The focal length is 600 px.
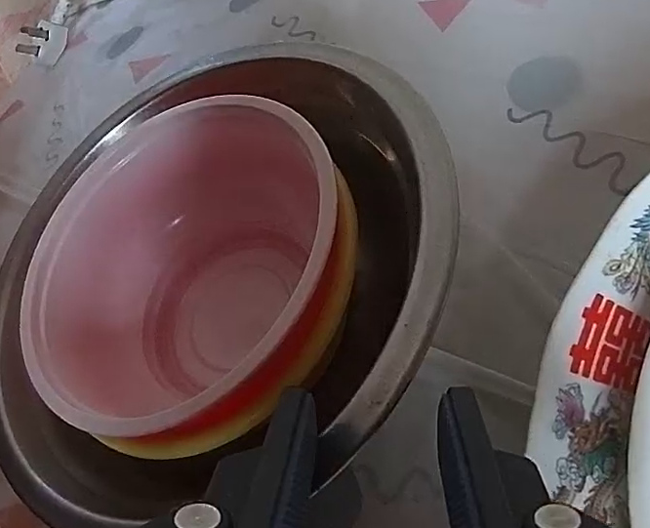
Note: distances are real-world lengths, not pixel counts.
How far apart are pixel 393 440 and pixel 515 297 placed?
5.8 cm

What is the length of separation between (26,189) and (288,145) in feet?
0.77

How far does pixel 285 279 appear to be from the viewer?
210 millimetres

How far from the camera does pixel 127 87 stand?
347 mm

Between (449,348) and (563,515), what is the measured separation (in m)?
0.11

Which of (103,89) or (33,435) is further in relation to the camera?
(103,89)

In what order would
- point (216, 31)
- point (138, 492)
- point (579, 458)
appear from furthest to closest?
point (216, 31)
point (138, 492)
point (579, 458)

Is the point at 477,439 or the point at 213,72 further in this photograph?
the point at 213,72

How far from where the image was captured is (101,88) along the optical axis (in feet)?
1.19

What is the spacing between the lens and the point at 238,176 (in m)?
0.21

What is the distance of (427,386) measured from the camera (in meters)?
0.18

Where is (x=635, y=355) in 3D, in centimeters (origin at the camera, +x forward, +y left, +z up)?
(12.9, -7.4, -2.3)

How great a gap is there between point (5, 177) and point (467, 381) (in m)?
0.33

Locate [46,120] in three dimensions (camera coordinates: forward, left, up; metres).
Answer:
(0.377, 0.195, 0.097)

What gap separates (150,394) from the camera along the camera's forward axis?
0.647 ft

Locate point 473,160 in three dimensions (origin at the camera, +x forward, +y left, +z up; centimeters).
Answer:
(21.3, -5.4, 3.8)

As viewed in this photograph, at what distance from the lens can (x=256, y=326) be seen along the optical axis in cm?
20.7

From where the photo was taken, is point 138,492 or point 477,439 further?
point 138,492

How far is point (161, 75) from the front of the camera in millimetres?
335

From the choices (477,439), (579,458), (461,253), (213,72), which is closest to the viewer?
(477,439)

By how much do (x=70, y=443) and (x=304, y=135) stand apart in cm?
12.2

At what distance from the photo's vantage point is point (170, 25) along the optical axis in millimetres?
367
